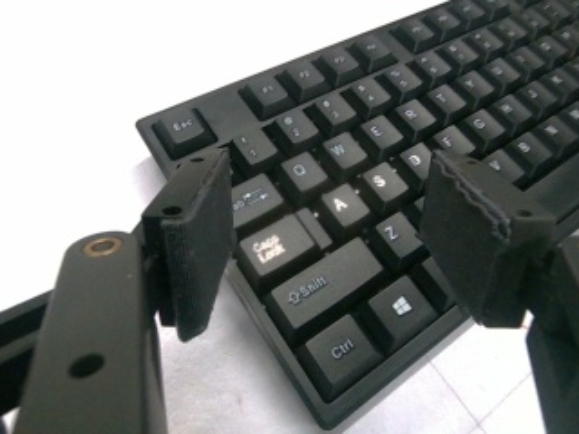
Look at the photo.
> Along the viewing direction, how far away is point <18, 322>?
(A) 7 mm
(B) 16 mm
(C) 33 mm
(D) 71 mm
(D)
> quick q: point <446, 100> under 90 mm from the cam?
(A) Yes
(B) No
(B)
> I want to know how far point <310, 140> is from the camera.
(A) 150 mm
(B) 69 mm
(A)
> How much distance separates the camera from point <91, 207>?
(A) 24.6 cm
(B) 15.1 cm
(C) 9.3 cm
(B)
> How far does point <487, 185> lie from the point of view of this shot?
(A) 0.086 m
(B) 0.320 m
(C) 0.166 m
(A)
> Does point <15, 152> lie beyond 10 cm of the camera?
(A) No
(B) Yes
(B)
